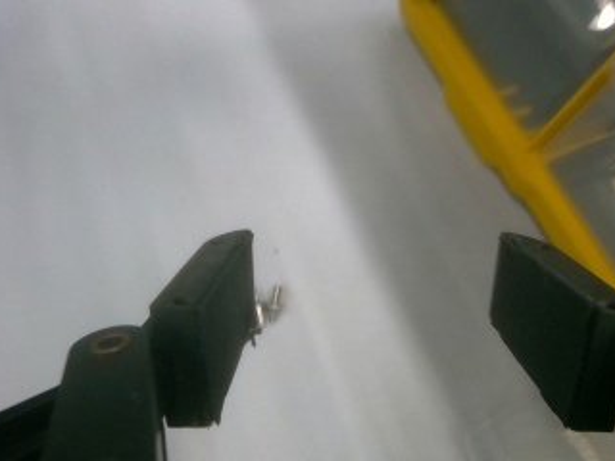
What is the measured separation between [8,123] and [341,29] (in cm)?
19.9

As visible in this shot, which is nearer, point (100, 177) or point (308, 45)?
point (100, 177)

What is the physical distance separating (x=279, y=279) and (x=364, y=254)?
45 millimetres

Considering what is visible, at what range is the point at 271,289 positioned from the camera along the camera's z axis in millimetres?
205

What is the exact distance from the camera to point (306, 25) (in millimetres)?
272

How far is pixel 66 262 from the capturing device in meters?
0.203

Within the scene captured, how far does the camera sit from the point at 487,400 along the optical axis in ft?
0.628

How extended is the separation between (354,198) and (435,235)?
48 millimetres

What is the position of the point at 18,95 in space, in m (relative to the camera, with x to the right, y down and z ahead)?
(-0.156, -0.073, 0.235)

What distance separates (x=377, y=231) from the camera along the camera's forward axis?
0.221 metres

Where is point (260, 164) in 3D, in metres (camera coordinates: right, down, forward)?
(-0.025, -0.036, 0.231)

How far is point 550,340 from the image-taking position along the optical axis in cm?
7.1

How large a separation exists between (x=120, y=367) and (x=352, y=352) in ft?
0.485

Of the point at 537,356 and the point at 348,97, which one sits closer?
the point at 537,356

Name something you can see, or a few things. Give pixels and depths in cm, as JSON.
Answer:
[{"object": "screws", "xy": [275, 296], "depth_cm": 20.3}]

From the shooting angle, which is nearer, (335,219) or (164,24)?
(335,219)

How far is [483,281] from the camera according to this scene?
8.44 inches

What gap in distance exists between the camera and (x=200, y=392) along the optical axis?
6.8 centimetres
